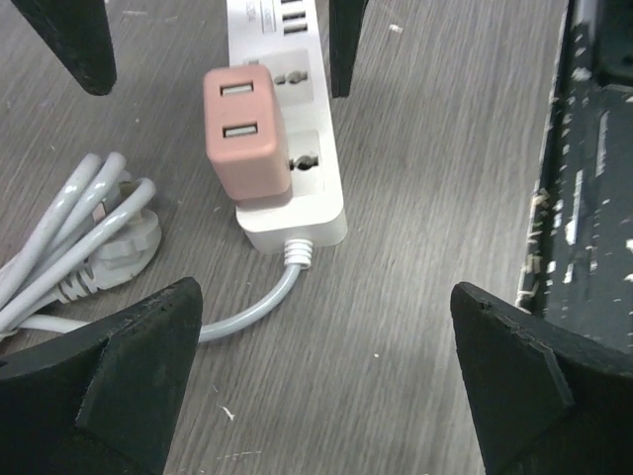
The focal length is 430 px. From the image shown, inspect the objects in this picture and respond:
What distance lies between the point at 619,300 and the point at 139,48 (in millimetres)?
304

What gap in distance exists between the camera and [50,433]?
0.233 feet

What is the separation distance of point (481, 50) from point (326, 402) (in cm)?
21.3

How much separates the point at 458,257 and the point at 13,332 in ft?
0.709

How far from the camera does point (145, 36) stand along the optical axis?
277mm

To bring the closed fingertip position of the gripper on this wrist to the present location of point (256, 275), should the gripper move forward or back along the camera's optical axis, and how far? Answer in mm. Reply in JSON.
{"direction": "forward", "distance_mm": 64}

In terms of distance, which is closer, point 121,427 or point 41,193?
point 121,427

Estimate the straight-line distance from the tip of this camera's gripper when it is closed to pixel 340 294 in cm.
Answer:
5.8

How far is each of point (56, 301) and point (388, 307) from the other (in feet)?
0.548

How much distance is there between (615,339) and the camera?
18.4 centimetres

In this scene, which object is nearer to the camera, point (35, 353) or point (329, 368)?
point (35, 353)

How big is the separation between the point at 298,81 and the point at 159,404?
166mm

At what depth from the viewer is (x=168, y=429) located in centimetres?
12.0

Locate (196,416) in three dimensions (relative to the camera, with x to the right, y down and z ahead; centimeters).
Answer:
(-5.4, 8.1, 19.3)

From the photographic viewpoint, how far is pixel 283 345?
0.657ft

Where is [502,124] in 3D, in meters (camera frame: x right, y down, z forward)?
(0.102, -0.062, 0.229)

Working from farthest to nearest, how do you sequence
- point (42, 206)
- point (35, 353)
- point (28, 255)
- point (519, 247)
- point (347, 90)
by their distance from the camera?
1. point (42, 206)
2. point (519, 247)
3. point (28, 255)
4. point (347, 90)
5. point (35, 353)

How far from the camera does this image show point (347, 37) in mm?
126

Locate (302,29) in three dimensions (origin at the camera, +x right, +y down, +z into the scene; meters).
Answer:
(-0.007, -0.109, 0.225)

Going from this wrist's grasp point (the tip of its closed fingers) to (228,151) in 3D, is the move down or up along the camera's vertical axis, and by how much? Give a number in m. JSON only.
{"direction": "up", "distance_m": 0.048}

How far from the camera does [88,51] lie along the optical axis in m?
0.142

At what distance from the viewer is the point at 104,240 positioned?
0.189 m

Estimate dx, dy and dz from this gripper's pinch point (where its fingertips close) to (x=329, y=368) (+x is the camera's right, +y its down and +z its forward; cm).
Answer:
(0.3, 4.1, 4.5)

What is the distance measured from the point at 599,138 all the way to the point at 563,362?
0.193 m

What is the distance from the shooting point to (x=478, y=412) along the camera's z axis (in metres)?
0.120

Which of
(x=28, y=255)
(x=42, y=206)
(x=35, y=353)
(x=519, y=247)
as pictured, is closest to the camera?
(x=35, y=353)

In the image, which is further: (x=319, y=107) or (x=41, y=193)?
(x=41, y=193)
